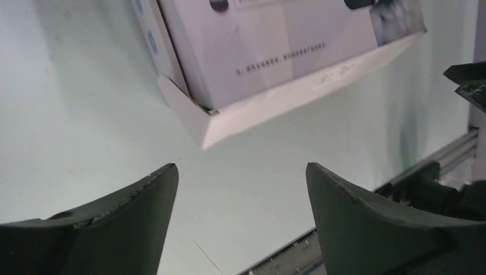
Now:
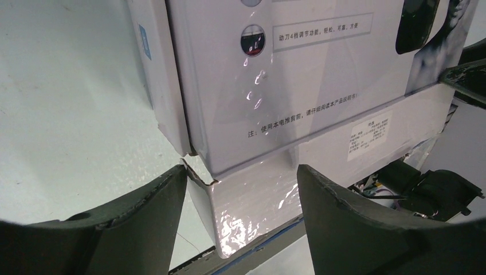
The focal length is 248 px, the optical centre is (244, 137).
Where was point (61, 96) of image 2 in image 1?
[106, 101]
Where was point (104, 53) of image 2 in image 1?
[137, 71]
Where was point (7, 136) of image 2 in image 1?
[69, 130]
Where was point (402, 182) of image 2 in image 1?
[439, 202]
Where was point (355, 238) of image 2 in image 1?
on the gripper
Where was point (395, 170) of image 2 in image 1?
[429, 191]
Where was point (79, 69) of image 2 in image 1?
[120, 81]
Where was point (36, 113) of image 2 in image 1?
[90, 113]
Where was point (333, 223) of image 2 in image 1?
on the gripper
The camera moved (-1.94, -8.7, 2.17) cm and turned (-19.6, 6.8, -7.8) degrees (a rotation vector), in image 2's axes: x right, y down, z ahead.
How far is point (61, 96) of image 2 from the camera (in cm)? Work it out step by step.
Match in image 1: (106, 101)
Lens distortion: small
Without the rotation = (106, 101) rotated by (19.6, -6.8, 7.8) degrees = (55, -28)
Parallax in y = -28 - 96 = -124 px
Pixels from centre = -28 - 137 = -165 px
Depth = (focal length * move down - pixels from centre * move ahead) / parallax = (248 * (-8.7) - (-165) * 2.17) / (-124) = (-2157.6 - (-358.05)) / (-124) = -1799.55 / (-124) = 14.5 cm
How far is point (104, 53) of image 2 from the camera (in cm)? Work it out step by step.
Match in image 1: (137, 71)
Lens distortion: small
Without the rotation = (137, 71) rotated by (19.6, -6.8, 7.8) degrees = (94, -64)
Parallax in y = -64 - 53 = -117 px
Pixels from centre = -64 - 137 = -201 px
Depth = (focal length * move down - pixels from centre * move ahead) / parallax = (248 * (-8.7) - (-201) * 2.17) / (-117) = (-2157.6 - (-436.17)) / (-117) = -1721.43 / (-117) = 14.7 cm
